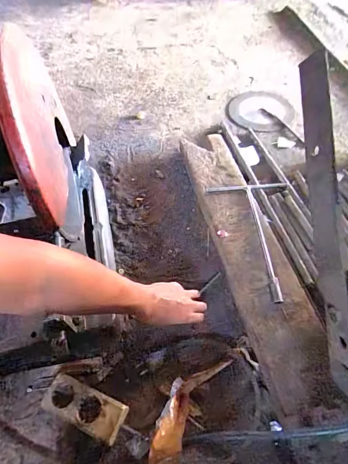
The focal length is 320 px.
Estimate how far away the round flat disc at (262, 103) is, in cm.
107.2
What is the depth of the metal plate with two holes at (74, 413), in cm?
54.7
